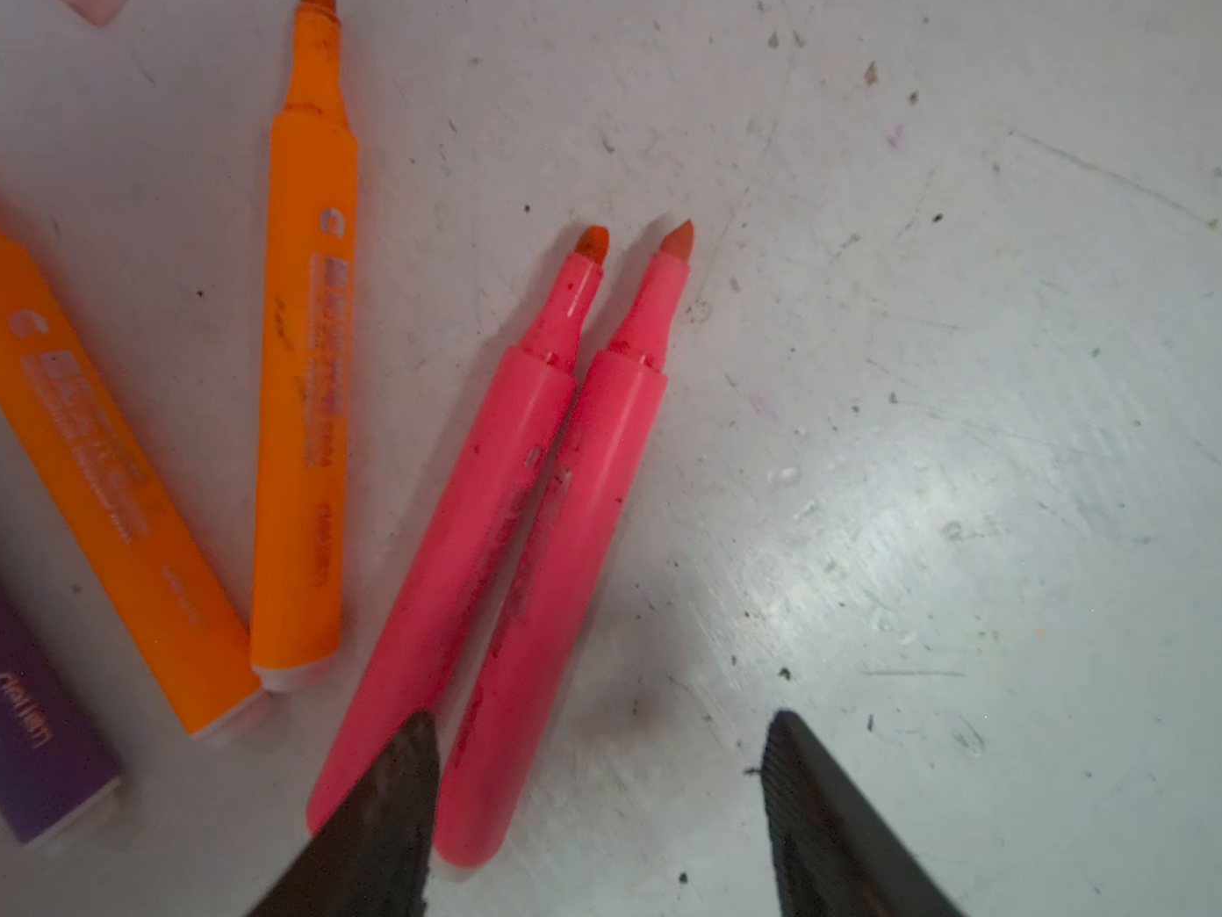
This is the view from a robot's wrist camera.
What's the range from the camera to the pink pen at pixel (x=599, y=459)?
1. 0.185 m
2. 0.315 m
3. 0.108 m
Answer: 3
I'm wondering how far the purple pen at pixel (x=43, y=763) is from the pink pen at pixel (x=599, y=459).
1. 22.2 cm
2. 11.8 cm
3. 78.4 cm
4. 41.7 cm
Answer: 2
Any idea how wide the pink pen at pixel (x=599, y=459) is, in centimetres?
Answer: 1.4 cm
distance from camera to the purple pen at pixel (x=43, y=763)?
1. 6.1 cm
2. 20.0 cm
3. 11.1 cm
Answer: 3
